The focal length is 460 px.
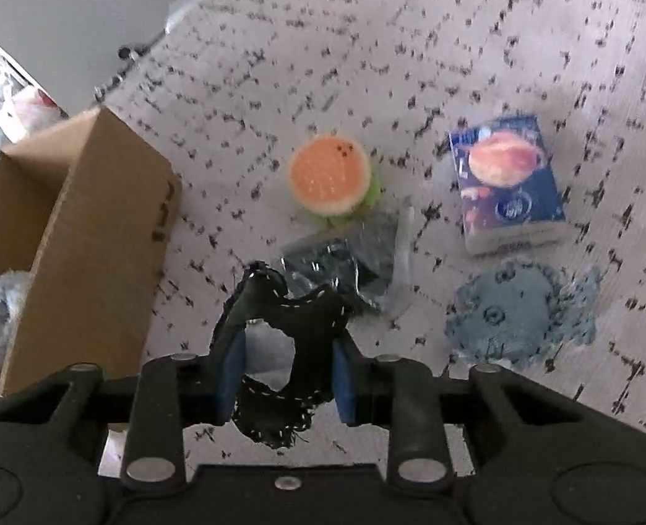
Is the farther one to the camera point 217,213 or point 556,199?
point 217,213

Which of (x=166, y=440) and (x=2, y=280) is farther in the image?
(x=2, y=280)

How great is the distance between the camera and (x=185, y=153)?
0.361 m

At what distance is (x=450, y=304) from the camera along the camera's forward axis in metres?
0.224

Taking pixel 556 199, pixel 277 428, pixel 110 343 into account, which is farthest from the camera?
pixel 110 343

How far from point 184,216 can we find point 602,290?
11.08 inches

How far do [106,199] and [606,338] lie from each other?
287mm

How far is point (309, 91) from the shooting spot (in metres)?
0.337

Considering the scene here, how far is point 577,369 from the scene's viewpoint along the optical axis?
7.09 inches

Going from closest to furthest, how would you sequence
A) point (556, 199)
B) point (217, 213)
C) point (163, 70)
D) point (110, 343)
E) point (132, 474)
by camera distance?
point (132, 474)
point (556, 199)
point (110, 343)
point (217, 213)
point (163, 70)

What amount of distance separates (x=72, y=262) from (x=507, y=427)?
0.805 ft

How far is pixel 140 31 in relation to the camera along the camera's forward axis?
1255 millimetres

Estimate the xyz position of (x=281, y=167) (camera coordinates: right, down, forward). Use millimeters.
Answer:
(-29, -66, 316)

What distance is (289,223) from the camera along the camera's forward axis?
292mm

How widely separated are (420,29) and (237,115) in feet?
0.532

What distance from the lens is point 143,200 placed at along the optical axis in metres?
0.293

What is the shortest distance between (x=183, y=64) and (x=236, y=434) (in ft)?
1.162

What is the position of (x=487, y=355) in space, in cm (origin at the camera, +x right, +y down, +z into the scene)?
(6.7, 3.9, 17.9)

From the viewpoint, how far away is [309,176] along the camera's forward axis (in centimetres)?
26.6

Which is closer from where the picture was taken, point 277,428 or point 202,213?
point 277,428

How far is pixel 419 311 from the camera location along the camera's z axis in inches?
8.97

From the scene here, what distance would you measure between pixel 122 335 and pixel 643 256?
0.299m

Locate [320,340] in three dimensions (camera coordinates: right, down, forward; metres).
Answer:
(-0.001, 0.024, 0.139)
